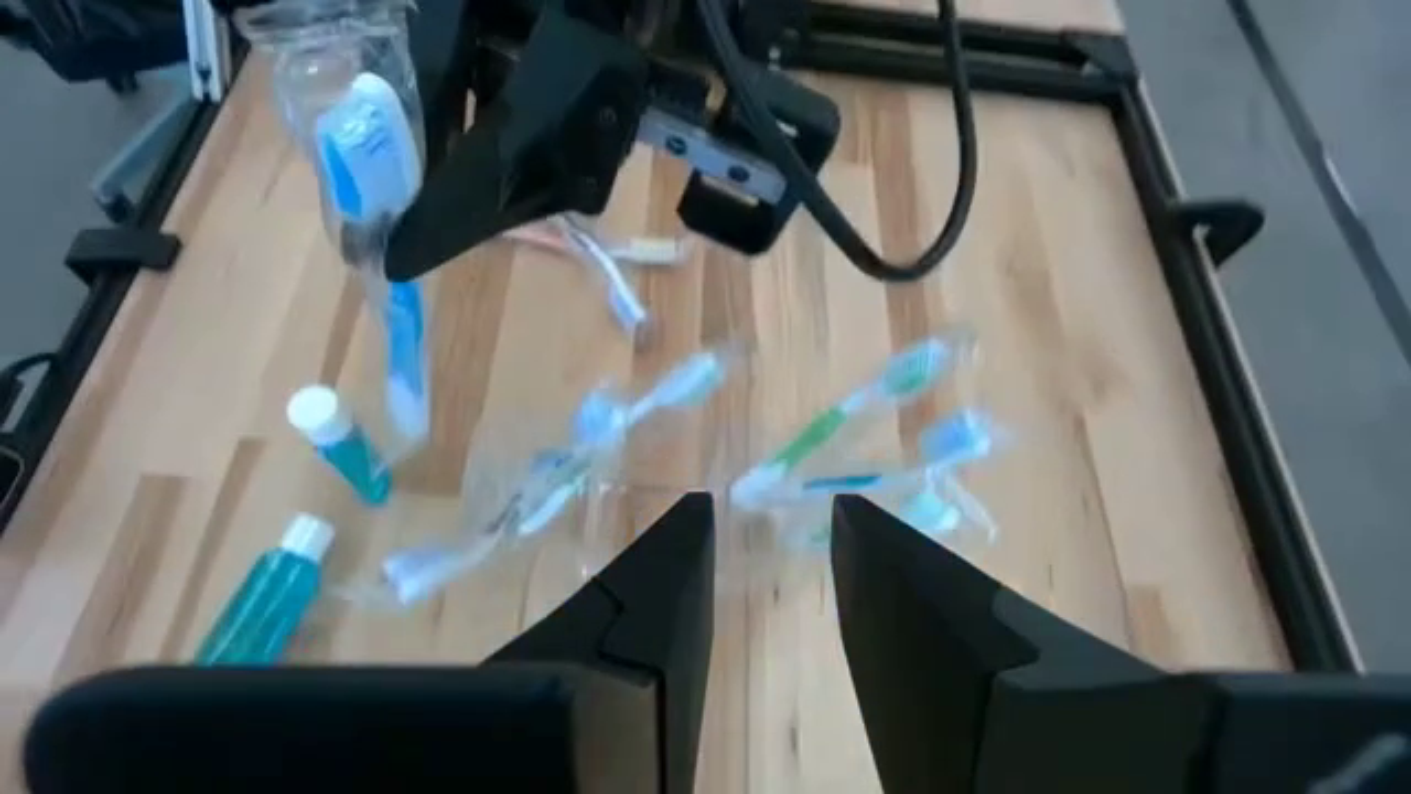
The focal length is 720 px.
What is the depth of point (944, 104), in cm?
61.1
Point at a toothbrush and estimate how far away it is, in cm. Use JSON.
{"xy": [918, 365], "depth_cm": 27.7}
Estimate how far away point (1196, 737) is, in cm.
3.7
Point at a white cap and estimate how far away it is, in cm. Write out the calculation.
Position in the image: (316, 411)
Endpoints: (297, 392), (342, 437)
Apparent span = sqrt((342 - 297)^2 + (437 - 392)^2) = 64 px
Actual span ≈ 2.8 cm
Depth = focal length * actual span / apparent span = 720 * 2.8 / 64 = 31.5 cm
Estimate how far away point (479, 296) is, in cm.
46.9
